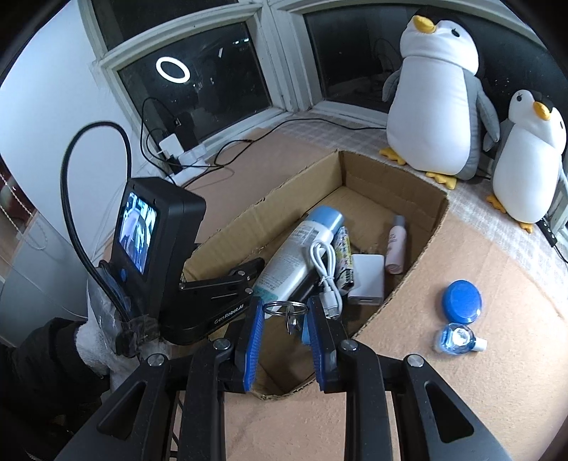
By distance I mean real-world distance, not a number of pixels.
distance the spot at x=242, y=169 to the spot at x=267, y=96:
32.5 cm
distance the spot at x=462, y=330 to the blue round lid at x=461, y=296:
3.6 cm
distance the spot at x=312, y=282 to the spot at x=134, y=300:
15.5 cm
